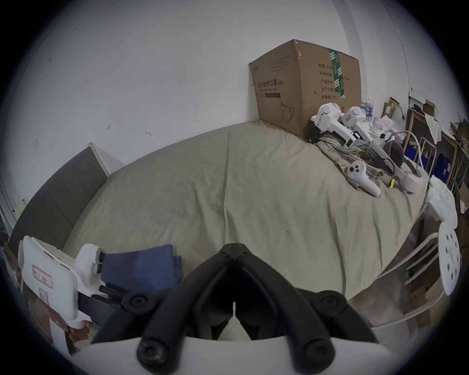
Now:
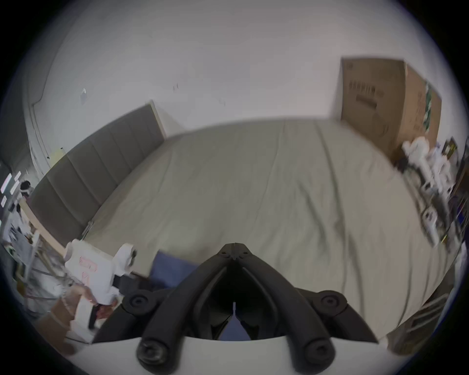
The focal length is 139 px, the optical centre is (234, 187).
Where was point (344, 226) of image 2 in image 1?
[225, 210]
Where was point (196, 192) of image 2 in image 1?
[122, 214]
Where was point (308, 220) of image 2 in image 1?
[192, 213]
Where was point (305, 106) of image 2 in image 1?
[221, 117]
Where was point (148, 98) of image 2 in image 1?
[89, 142]
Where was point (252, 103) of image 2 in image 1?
[173, 127]
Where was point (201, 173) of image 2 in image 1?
[127, 199]
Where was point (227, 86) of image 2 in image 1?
[149, 117]
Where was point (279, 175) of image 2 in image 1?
[179, 184]
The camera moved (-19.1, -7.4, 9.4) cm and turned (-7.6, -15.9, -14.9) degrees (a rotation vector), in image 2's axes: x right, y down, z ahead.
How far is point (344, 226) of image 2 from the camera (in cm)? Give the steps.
In image 1: (225, 210)
Lens distortion: too large to triangulate
Depth ≈ 25.1 cm
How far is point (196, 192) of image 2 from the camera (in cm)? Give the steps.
In image 1: (122, 214)
Lens distortion: too large to triangulate
Depth ≈ 44.1 cm
